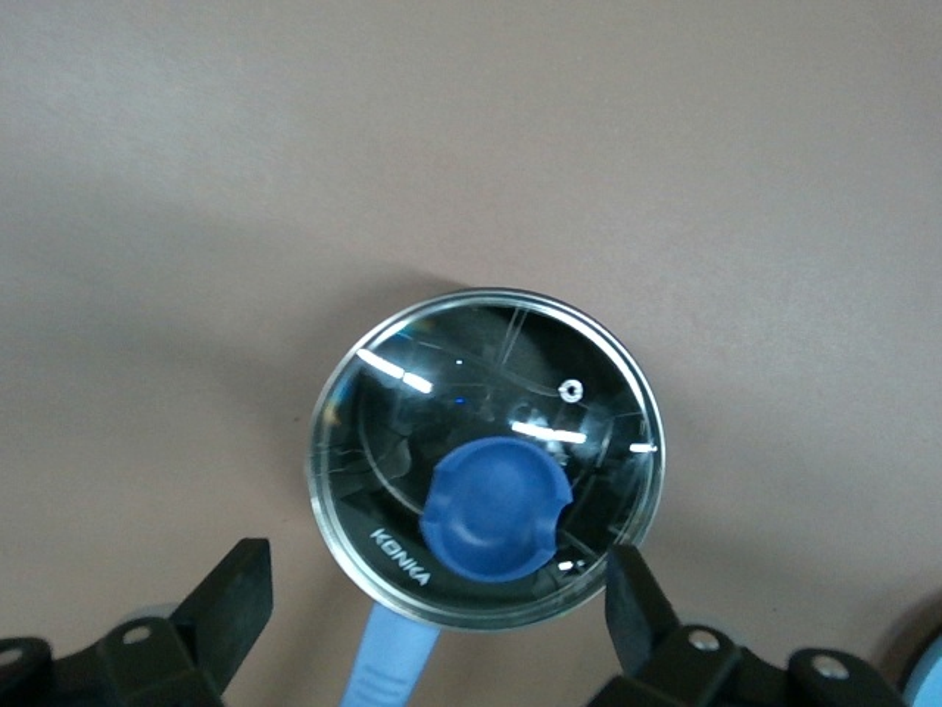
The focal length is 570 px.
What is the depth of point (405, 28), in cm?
32.2
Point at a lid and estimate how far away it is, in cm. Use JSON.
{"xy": [476, 383], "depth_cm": 31.8}
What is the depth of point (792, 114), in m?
0.340
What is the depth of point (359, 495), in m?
0.293
